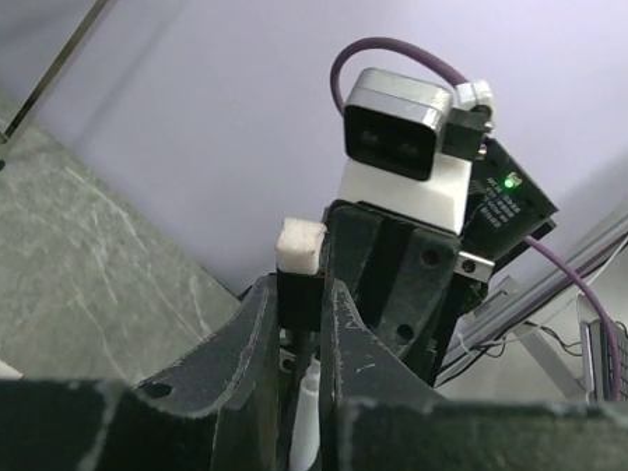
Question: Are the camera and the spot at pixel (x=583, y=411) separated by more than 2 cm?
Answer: yes

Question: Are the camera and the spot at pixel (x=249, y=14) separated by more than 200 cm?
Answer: no

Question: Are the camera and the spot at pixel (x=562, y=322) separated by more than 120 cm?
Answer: no

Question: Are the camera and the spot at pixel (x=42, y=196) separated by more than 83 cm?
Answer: no

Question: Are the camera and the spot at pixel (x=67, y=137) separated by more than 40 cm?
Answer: yes

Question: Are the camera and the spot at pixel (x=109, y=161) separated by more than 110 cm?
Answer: no

